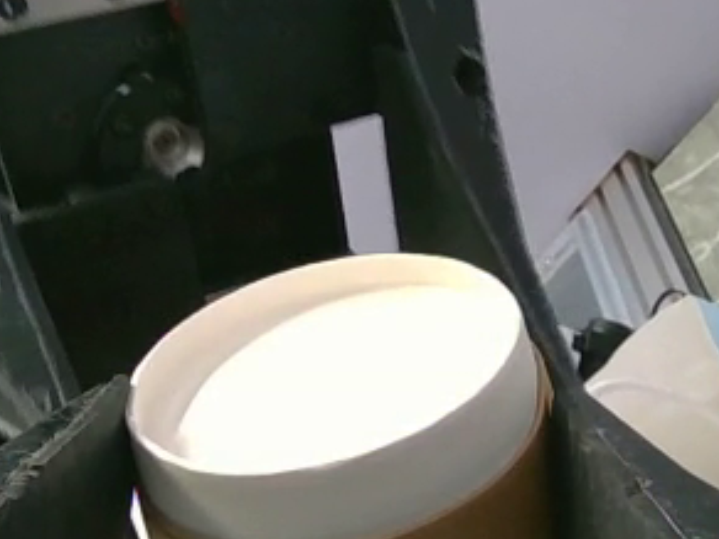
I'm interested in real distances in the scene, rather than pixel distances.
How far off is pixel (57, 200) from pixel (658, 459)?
Approximately 134 mm.
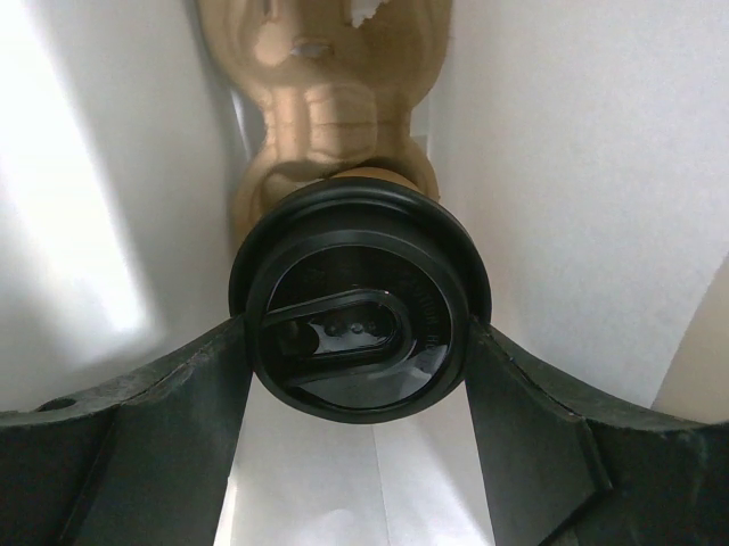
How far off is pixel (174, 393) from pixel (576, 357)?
Approximately 130 mm.
